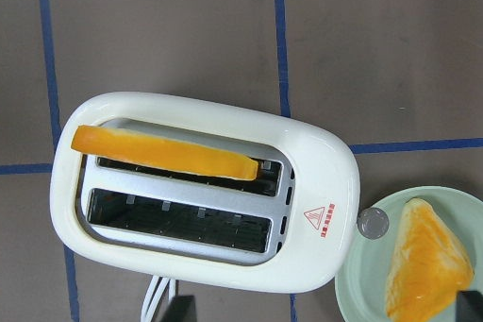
Going 3 in along the direction the fingers point: short of the button at [372, 225] still? (yes/no) Answer: Yes
Estimate depth: the toaster at [317, 164]. A rough figure will do. Answer: Maybe 12 in.
in the cam frame, jaws up or down toward the toaster at [317, 164] Answer: That's a move up.
The gripper needs to line up with the button at [372, 225]; what side-to-side move does that take? A rough figure will do. Answer: Probably 2 in to the right.
